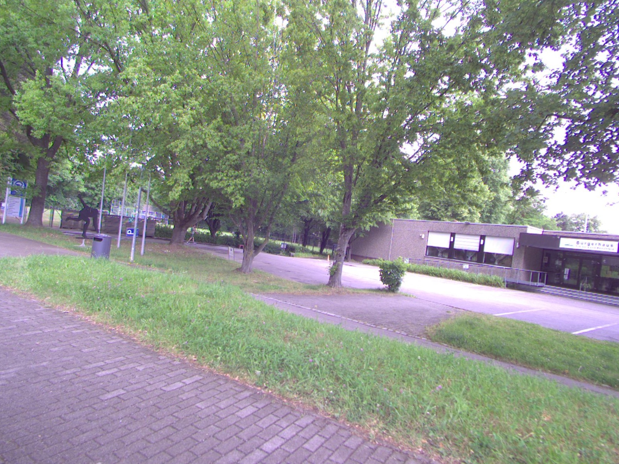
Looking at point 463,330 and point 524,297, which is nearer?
point 463,330

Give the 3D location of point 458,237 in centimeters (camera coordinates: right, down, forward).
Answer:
(1221, 45, 3115)

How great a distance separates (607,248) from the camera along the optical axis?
888 inches

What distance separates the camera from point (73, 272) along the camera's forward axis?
7.03m

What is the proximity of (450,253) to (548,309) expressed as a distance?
46.9 ft

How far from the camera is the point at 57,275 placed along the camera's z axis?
22.1 feet

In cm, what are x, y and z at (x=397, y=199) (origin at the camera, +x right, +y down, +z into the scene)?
(311, -108, 1340)

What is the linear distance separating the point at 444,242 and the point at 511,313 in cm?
1735

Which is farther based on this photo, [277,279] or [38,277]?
[277,279]

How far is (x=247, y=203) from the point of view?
15193 millimetres

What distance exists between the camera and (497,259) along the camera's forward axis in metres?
28.8

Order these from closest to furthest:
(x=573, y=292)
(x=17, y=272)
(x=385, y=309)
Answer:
(x=17, y=272), (x=385, y=309), (x=573, y=292)

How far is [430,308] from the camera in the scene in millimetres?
13508

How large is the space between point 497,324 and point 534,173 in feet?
15.7

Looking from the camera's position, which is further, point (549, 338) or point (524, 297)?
point (524, 297)

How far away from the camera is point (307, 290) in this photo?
45.6ft

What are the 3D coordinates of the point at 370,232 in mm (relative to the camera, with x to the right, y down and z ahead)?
(6272, 57, 38844)

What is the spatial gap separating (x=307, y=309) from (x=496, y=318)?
6.88 m

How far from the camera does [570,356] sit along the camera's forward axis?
899cm

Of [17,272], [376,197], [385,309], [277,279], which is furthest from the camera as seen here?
[277,279]

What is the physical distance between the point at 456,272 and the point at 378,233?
10871 mm

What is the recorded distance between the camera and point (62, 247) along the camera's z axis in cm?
1714

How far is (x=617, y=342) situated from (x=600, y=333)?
1.94 metres
